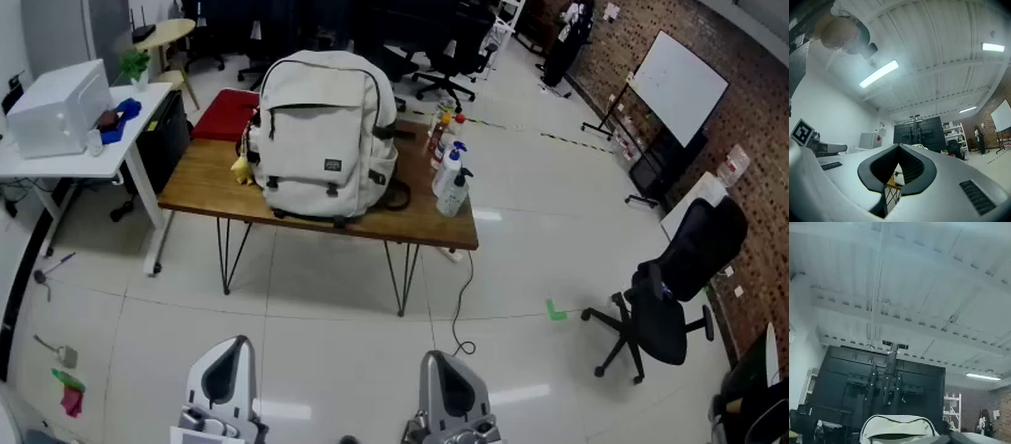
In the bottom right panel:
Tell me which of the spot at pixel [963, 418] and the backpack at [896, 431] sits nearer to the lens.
The backpack at [896, 431].

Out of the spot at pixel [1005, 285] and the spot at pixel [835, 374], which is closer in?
The spot at pixel [835, 374].

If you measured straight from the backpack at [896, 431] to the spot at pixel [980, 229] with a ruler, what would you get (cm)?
198 cm.

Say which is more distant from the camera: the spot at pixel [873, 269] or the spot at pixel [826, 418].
The spot at pixel [873, 269].

